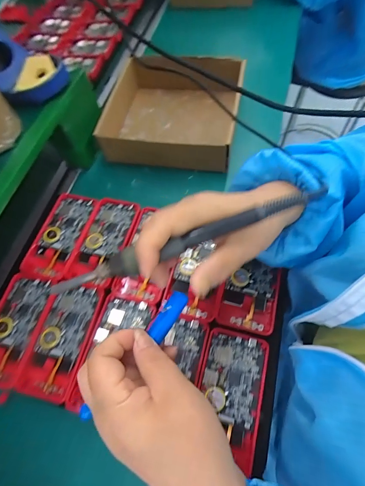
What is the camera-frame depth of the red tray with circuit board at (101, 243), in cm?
35.1
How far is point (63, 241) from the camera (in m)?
0.356
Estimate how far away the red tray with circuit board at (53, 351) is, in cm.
30.7
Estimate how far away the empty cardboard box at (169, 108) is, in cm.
42.8
